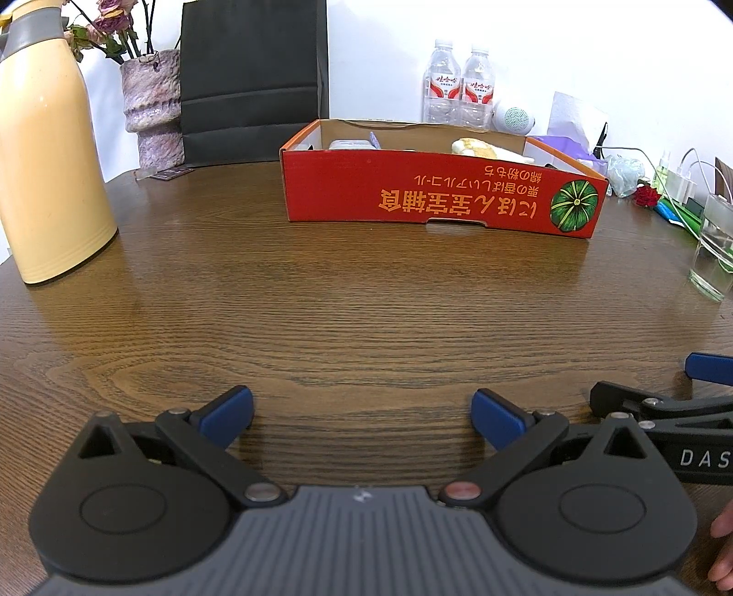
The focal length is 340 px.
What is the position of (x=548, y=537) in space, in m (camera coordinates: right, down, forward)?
(0.031, 0.038, 0.042)

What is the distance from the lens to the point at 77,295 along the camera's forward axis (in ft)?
0.743

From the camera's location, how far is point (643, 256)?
0.302 meters

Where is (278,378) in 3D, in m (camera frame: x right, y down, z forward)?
(-0.045, 0.036, 0.171)

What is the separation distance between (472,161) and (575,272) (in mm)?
134

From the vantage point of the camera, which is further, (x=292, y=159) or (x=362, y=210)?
(x=362, y=210)

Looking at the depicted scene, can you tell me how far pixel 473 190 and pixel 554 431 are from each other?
0.260m

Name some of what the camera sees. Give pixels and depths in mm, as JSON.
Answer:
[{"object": "black paper bag", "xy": [252, 78], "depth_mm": 442}]

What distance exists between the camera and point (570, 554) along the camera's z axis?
37mm

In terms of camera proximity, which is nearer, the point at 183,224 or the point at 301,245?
the point at 301,245

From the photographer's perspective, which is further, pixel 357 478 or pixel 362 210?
pixel 362 210

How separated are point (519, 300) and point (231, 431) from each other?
7.94 inches

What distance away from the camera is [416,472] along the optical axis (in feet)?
0.433

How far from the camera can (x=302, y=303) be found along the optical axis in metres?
0.220

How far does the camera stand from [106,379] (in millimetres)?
160

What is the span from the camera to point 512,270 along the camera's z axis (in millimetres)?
259

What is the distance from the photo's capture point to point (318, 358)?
18.3 cm

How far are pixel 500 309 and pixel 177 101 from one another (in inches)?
24.80
